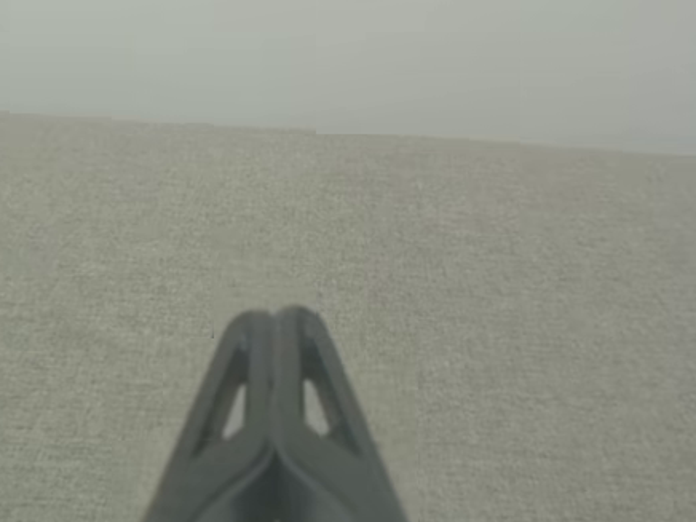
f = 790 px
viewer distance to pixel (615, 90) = 68.9cm
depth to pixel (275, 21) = 66.6cm
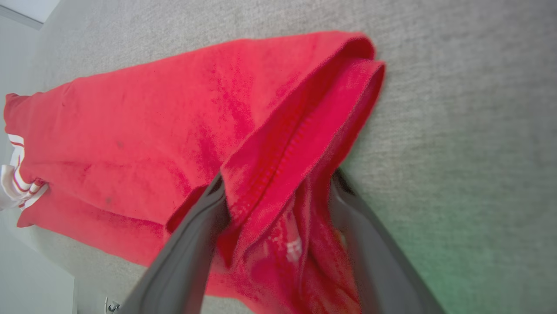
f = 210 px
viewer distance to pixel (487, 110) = 6.5cm
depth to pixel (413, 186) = 7.8cm
